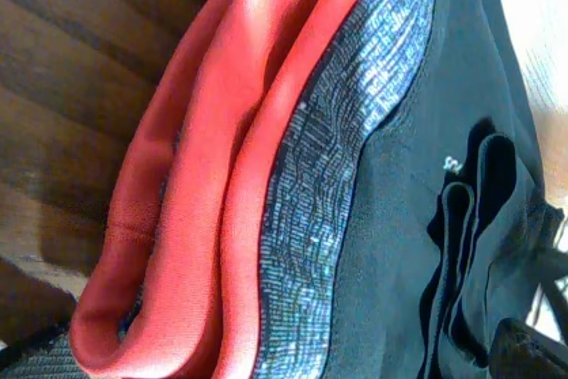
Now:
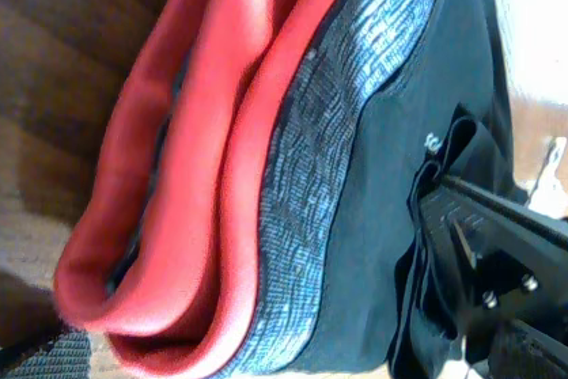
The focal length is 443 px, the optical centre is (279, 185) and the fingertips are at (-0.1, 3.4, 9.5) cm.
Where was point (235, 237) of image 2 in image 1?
[236, 282]
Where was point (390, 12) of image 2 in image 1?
[381, 57]
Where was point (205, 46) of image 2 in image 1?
[200, 106]
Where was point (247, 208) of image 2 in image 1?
[247, 253]
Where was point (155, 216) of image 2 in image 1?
[157, 269]
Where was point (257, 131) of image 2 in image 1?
[254, 179]
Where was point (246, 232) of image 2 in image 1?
[247, 277]
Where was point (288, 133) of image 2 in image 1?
[285, 179]
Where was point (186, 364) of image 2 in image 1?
out of view
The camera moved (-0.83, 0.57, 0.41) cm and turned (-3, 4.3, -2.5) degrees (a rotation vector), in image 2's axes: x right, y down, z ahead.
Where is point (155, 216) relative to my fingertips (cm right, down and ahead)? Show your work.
In image 1: (157, 269)
Lens distortion: small
Corrected for the turn = (157, 269) rotated by (3, -4.3, 2.5) degrees = (118, 241)
Shift in x = 118 − 155 = -37 px
Pixels from centre = 118 − 279 = -161 px
Depth = (focal length × move right − pixels from centre × move ahead) / shift = (443 × (-0.83) − (-161) × 0.41) / (-37) = (-367.69 − (-66.01)) / (-37) = -301.68 / (-37) = 8.2 cm
Right of the camera = (x − centre x) × depth / focal length = (155 − 279) × 8.2 / 443 = -2.3 cm
Down from the camera = (y − centre y) × depth / focal length = (216 − 185) × 8.2 / 443 = 0.6 cm
Offset = (right, down, depth) − fingertips = (-2.3, 0.6, 8.2) − (-0.1, 3.4, 9.5) = (-2.2, -2.8, -1.3) cm
Is that point where the fingertips would close? no
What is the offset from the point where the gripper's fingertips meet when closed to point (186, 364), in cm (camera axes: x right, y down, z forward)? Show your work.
In image 1: out of view, so can't triangulate
Depth by eye ≈ 8.2 cm
Right of the camera = (x − centre x) × depth / focal length = (186 − 279) × 8.2 / 443 = -1.7 cm
Down from the camera = (y − centre y) × depth / focal length = (364 − 185) × 8.2 / 443 = 3.3 cm
Offset = (right, down, depth) − fingertips = (-1.7, 3.3, 8.2) − (-0.1, 3.4, 9.5) = (-1.6, -0.1, -1.3) cm
Is that point where the fingertips would close? yes
